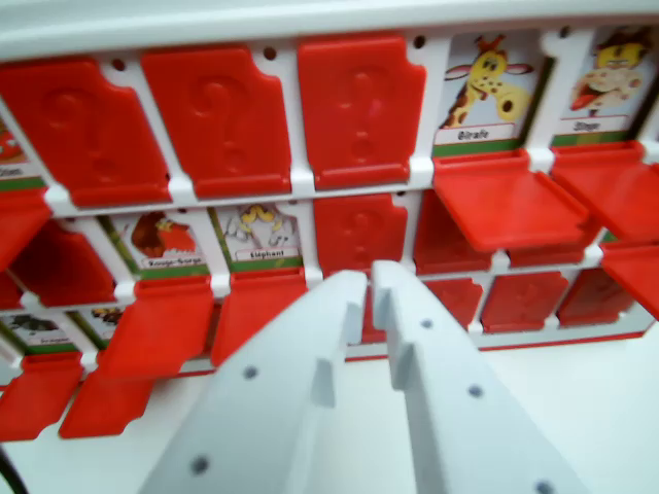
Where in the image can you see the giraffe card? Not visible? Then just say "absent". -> (x=486, y=86)
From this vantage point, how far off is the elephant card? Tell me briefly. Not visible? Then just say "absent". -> 11.4 cm or so.
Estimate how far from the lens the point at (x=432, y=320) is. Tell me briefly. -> Close to 7.3 cm.
